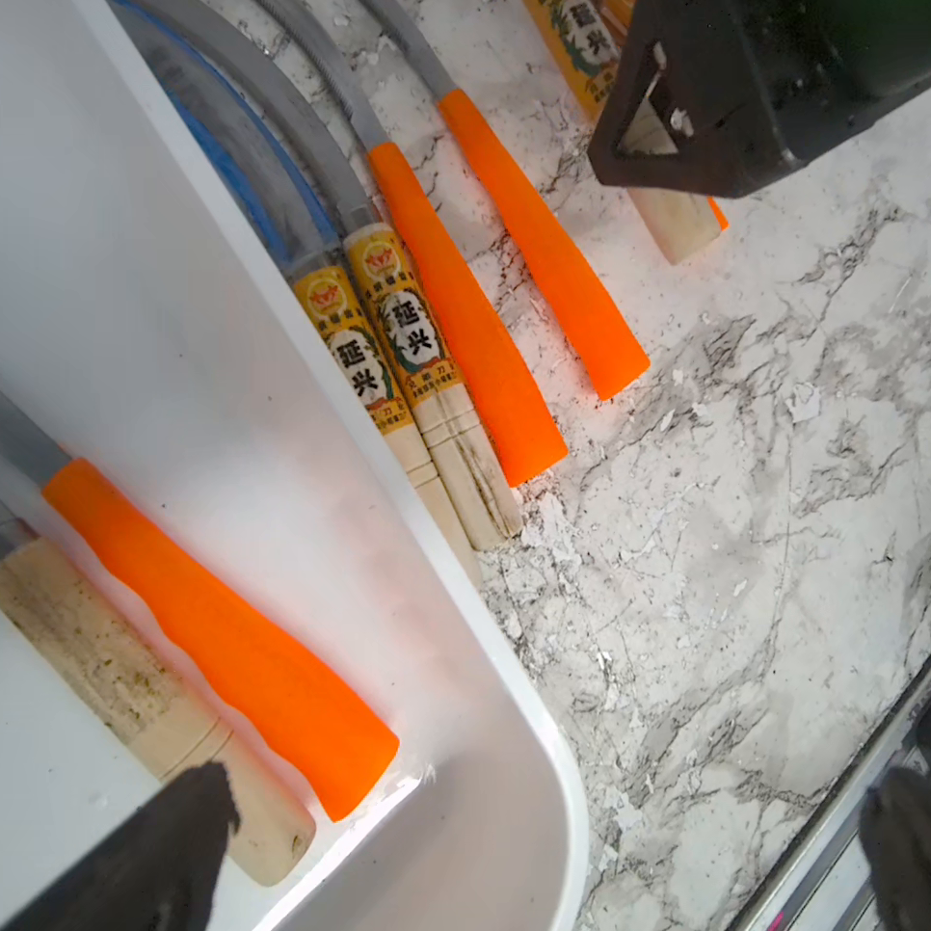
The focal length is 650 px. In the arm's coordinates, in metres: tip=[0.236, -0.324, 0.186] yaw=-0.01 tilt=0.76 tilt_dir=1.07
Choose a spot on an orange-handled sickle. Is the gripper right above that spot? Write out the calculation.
Orange-handled sickle: pixel (311, 719)
Where the gripper would land: (353, 645)
Gap right in the image ≈ -0.015 m
Gap up in the image ≈ -0.021 m
Image right, in the arm's axes = (cos(yaw), sin(yaw)) = (cos(-0.01), sin(-0.01)) = (1.000, -0.010)
Image up, in the arm's axes = (-sin(yaw), cos(yaw)) = (0.010, 1.000)
Move = gap right · image right + gap up · image up = -0.015 · (1.000, -0.010) + (-0.021) · (0.010, 1.000) = (-0.015, -0.021) m
Target = tip + move = (0.236, -0.324) + (-0.015, -0.021) = (0.221, -0.345) m
Length of the move = √((-0.015)² + (-0.021)²) = 0.026 m
Lined up (within 0.02 m)? 0.026 ≥ 0.02, so no
